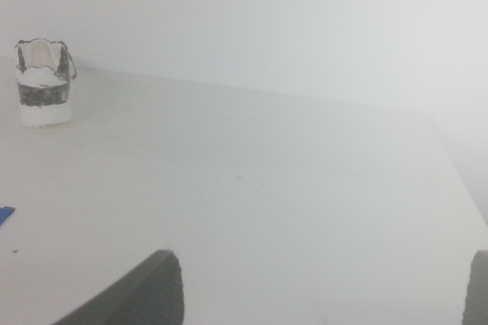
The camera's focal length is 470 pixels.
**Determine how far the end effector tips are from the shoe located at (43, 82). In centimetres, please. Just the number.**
43.4

